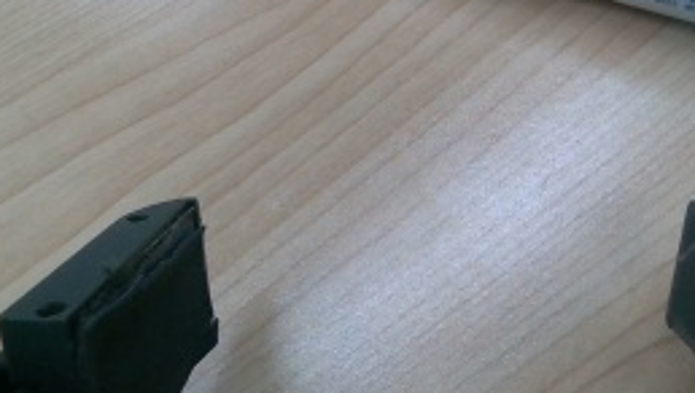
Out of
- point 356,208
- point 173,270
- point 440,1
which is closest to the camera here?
point 173,270

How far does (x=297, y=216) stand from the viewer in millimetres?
125

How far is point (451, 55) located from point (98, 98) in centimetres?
8.5

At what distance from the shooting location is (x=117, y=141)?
140 mm

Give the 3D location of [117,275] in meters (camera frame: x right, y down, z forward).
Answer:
(-0.028, 0.010, 0.075)

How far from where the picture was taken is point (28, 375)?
6.7 centimetres

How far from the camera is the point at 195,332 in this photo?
0.093m

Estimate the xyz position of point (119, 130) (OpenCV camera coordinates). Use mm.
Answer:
(-52, -15, 141)

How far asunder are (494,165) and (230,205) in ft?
0.189

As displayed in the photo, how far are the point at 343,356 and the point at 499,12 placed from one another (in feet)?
0.304

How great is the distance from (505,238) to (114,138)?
91 mm

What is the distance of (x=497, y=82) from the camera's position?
0.135 m

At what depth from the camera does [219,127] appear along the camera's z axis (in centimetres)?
13.8

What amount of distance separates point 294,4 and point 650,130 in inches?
3.62

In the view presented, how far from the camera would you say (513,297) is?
0.111 metres

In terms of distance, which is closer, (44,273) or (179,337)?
(179,337)

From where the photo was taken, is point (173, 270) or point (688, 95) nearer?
point (173, 270)

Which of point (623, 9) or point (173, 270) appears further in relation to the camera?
point (623, 9)

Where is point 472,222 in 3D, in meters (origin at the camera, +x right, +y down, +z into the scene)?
(0.026, 0.005, 0.119)

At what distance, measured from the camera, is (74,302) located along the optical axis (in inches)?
2.69

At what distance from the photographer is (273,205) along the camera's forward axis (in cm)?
12.7

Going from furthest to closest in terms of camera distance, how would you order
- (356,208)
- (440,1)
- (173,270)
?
(440,1) → (356,208) → (173,270)

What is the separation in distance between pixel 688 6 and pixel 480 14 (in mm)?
47
